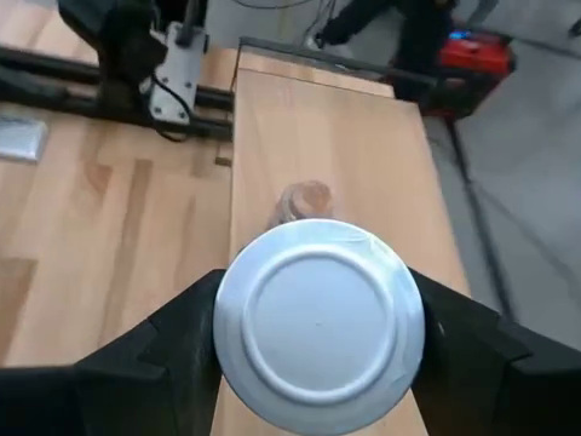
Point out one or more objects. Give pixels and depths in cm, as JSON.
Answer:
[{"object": "white lid", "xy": [321, 321], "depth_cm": 8.3}]

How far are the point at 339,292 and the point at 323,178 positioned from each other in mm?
274

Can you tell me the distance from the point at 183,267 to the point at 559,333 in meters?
1.780

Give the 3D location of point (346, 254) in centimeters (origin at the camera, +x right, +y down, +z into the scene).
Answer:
(1.2, 0.8, 8.6)

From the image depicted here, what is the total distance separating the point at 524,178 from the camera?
211.7 cm

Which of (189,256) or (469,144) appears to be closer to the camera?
(189,256)

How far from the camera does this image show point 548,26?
3216 millimetres

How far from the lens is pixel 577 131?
253.1cm

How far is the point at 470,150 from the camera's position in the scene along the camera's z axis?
2.097 metres

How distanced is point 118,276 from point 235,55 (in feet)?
1.282

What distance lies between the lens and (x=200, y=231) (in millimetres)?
452

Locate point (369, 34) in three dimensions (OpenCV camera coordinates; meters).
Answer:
(0.459, -1.067, 2.310)

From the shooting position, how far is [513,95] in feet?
8.293

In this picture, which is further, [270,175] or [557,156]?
[557,156]

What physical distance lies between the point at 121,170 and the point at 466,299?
0.451 m

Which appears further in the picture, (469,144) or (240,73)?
(469,144)

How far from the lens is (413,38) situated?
1755mm

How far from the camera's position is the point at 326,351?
8.1 centimetres
